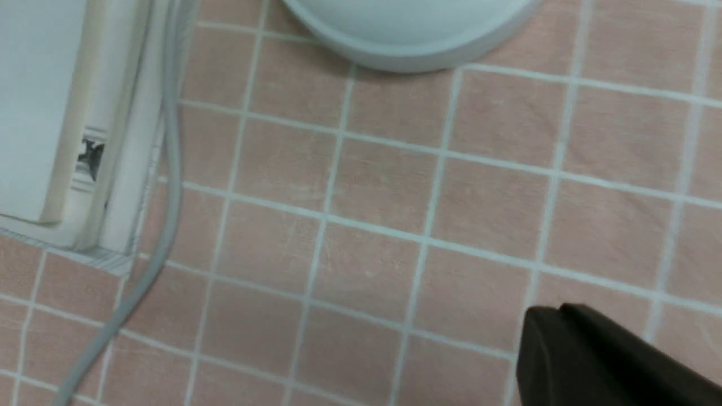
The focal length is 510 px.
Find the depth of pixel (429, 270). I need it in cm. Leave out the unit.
23.1
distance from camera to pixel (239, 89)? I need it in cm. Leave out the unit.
24.9
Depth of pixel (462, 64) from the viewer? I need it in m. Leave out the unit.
0.229
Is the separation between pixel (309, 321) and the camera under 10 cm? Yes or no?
No
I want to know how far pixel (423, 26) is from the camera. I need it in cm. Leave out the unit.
20.6
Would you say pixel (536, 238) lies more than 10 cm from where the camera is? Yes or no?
Yes
